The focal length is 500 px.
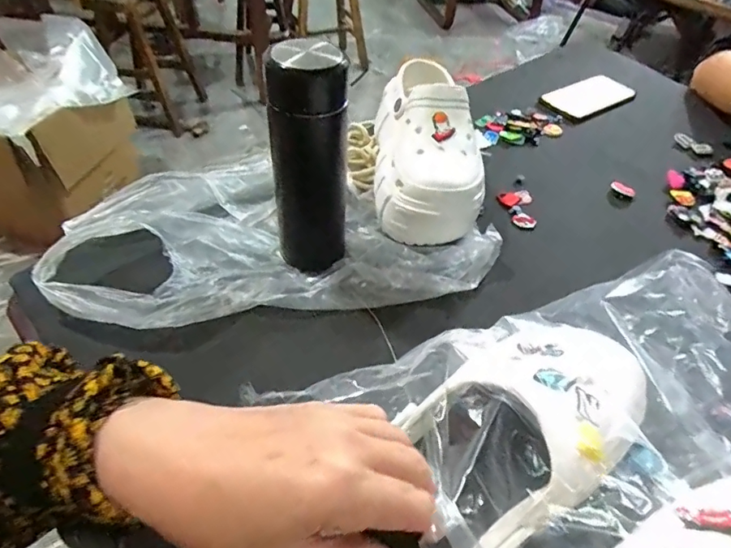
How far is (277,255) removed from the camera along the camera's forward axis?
50.4 cm

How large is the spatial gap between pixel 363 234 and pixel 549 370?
25.0cm

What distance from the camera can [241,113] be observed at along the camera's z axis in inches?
86.83

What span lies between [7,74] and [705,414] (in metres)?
2.118

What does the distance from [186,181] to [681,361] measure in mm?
469

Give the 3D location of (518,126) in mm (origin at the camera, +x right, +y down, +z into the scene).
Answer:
(213, -206, 690)

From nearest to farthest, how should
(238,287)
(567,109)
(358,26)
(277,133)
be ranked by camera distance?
(277,133) < (238,287) < (567,109) < (358,26)

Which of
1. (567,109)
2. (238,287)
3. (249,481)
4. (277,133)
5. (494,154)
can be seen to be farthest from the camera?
(567,109)

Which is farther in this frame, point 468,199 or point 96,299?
point 468,199

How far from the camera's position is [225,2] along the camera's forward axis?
256.6cm

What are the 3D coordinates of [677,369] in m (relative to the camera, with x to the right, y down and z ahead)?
(0.205, 0.062, 0.322)

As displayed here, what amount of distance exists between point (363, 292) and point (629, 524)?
284mm

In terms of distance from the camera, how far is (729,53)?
0.740m

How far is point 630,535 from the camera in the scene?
233mm

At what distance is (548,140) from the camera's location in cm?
68.0

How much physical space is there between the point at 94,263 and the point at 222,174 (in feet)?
0.510

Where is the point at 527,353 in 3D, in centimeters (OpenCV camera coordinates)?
(10.4, 5.1, 31.8)

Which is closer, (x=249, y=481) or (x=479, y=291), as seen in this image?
(x=249, y=481)

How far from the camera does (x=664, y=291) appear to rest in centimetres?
35.9

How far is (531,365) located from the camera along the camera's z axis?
311 millimetres

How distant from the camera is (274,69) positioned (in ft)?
1.239

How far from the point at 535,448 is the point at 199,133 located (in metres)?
2.107

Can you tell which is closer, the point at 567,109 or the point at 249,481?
the point at 249,481
